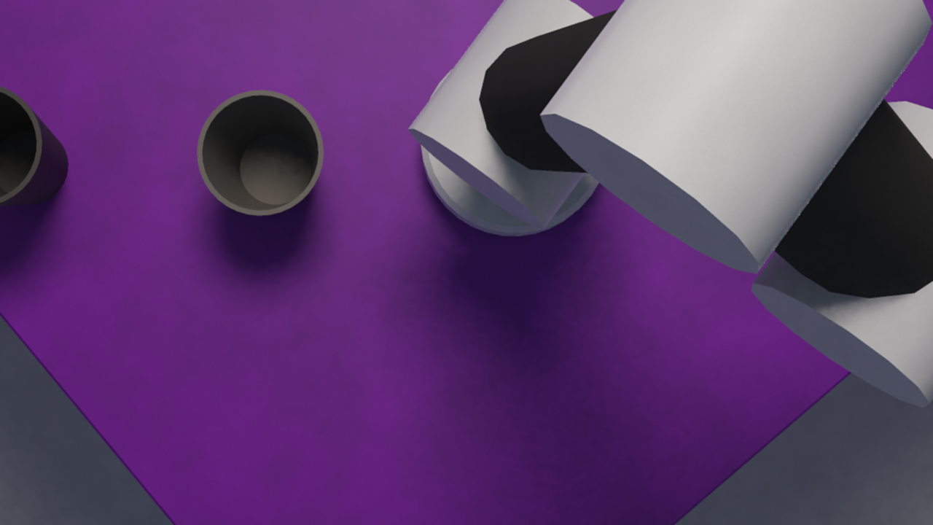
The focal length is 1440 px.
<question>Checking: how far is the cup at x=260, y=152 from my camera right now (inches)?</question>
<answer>Approx. 37.0 inches.</answer>
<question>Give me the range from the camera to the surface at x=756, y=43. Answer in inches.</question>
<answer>Approx. 17.8 inches.</answer>
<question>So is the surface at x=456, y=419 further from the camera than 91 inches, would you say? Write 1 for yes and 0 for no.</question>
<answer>0</answer>
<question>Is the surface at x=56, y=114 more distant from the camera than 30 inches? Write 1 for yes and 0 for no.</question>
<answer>1</answer>
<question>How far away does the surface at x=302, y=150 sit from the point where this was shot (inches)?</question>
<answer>Approx. 37.0 inches.</answer>
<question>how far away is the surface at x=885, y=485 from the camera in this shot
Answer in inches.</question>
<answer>Approx. 72.7 inches.</answer>
